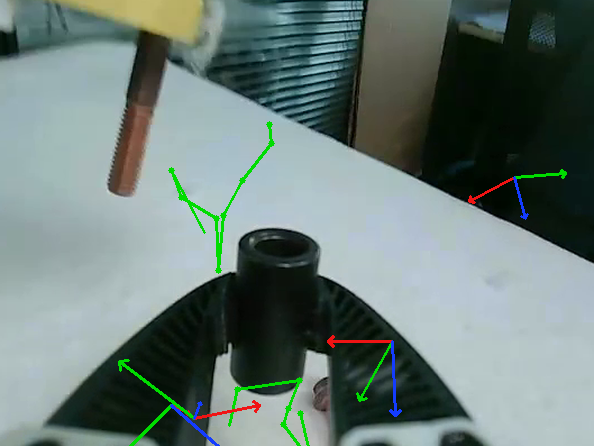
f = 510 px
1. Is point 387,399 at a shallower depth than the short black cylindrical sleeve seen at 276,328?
Yes.
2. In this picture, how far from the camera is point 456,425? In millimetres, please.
83
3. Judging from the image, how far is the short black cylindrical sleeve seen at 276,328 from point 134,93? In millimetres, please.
87
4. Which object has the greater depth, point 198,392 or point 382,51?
point 382,51
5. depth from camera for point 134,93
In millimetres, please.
157
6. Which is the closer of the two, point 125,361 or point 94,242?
point 125,361
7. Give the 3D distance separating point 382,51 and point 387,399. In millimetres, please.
1075
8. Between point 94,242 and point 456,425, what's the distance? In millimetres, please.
298
